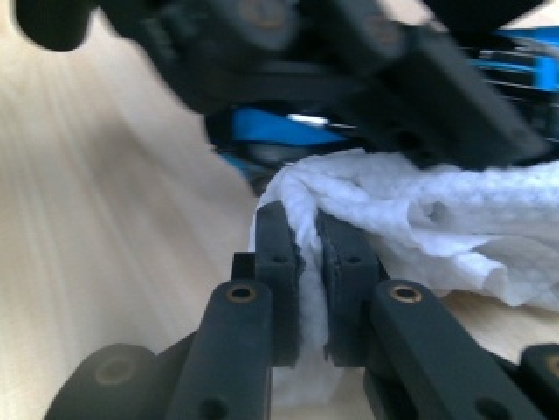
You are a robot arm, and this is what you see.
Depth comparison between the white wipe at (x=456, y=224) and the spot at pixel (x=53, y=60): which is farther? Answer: That would be the spot at pixel (x=53, y=60).
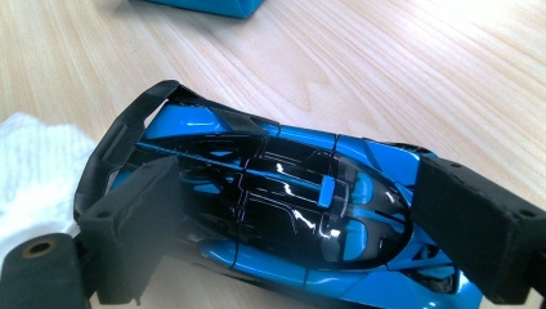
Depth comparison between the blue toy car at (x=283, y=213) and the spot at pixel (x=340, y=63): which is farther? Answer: That would be the spot at pixel (x=340, y=63).
